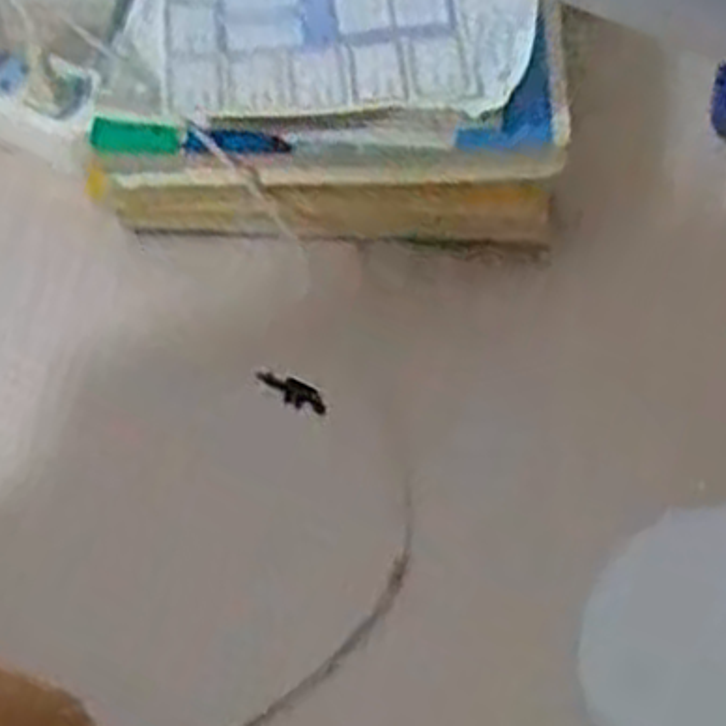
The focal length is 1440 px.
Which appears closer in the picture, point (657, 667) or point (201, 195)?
point (657, 667)

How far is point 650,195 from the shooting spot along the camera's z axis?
2.504ft

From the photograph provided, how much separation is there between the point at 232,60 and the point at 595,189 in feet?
0.66

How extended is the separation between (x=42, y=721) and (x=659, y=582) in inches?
11.56

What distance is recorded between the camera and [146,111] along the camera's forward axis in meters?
0.72

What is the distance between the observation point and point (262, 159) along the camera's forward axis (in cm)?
71.9

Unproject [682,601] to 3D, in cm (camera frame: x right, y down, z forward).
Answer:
(13.9, 10.4, 62.6)

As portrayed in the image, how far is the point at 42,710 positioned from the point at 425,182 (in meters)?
0.35

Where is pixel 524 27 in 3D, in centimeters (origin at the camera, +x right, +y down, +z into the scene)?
(7.9, -16.4, 72.1)

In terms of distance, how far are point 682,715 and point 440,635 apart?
0.370 feet

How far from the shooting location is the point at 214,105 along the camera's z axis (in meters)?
0.71

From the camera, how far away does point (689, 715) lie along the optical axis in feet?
1.92

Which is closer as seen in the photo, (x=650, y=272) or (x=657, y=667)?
(x=657, y=667)

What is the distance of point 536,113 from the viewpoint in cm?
70.2

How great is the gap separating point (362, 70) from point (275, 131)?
0.169ft

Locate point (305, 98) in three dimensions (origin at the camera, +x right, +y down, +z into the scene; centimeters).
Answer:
(-2.8, -12.8, 71.2)

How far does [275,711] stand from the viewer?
635mm

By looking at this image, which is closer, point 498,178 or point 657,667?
point 657,667

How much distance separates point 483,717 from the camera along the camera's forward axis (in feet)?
2.02

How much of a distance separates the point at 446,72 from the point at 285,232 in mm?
112

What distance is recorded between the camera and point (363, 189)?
720 millimetres
